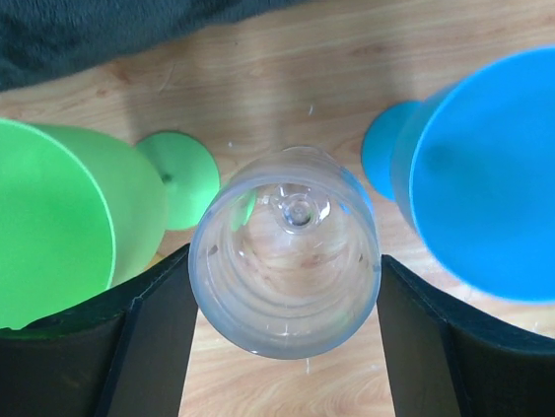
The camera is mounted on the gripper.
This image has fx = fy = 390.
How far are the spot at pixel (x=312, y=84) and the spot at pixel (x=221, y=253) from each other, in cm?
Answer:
17.9 centimetres
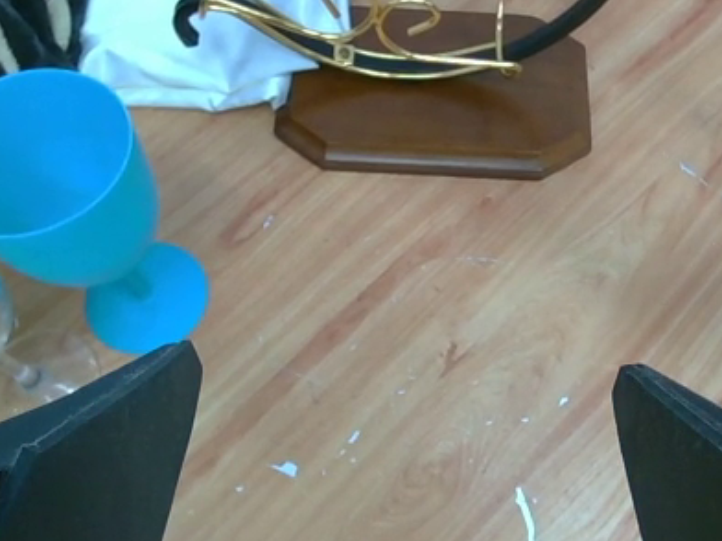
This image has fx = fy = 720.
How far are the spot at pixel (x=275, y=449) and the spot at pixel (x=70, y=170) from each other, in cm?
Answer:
18.6 centimetres
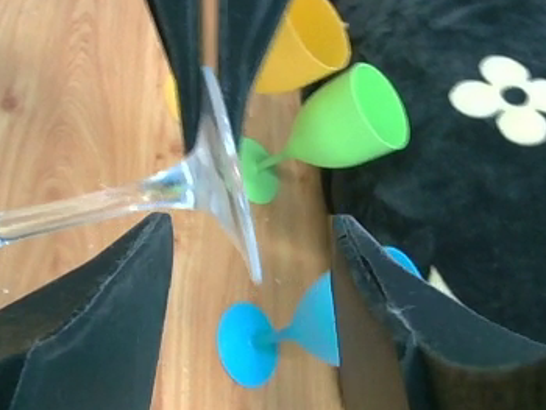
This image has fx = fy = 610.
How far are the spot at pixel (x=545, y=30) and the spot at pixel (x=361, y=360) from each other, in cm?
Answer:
64.5 centimetres
